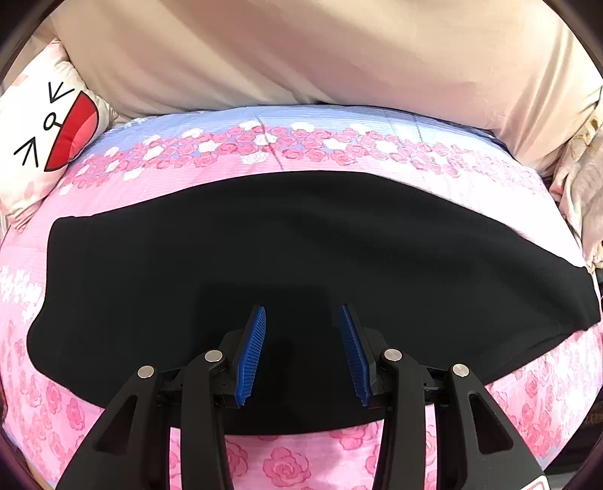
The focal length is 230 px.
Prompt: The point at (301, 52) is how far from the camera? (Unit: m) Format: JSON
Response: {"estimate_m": 0.271}

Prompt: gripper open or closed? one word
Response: Open

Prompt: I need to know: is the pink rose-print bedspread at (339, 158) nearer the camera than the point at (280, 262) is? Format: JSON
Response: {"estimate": false}

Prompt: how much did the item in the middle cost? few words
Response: Can't tell from the photo.

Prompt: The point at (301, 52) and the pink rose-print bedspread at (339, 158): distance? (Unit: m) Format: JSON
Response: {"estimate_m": 0.199}

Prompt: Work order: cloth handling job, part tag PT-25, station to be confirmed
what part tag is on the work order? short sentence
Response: The part tag is PT-25.

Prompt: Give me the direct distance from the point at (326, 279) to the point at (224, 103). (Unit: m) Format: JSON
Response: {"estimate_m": 0.422}

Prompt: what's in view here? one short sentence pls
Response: A black cloth on a pink rose-print sheet, a pillow with a face on it, beige padded fabric, and a black gripper with blue pads.

